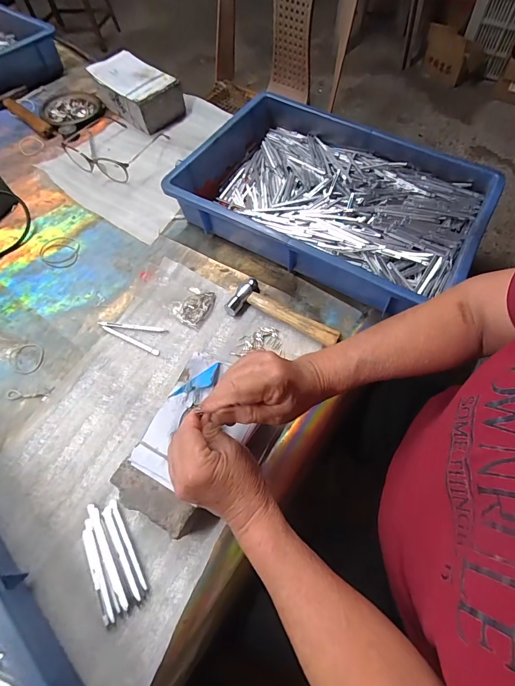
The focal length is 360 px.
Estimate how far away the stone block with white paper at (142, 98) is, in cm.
69.9
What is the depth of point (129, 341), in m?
0.47
